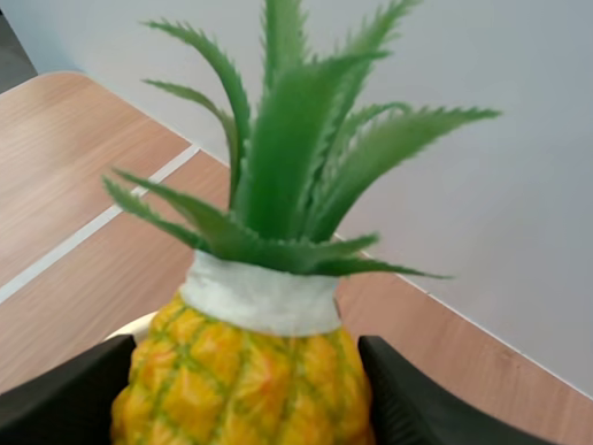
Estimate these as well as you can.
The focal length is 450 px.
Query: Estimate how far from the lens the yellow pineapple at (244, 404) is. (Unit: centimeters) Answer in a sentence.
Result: From where the picture was taken, the yellow pineapple at (244, 404) is about 8.0 cm away.
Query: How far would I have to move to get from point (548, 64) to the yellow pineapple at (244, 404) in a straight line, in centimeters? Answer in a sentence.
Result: A straight line from point (548, 64) to the yellow pineapple at (244, 404) would be 18.7 cm long.
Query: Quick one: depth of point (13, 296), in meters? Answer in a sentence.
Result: Looking through the camera, point (13, 296) is about 0.345 m away.
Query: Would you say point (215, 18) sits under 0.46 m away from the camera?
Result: yes
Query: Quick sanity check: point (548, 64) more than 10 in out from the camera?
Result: no
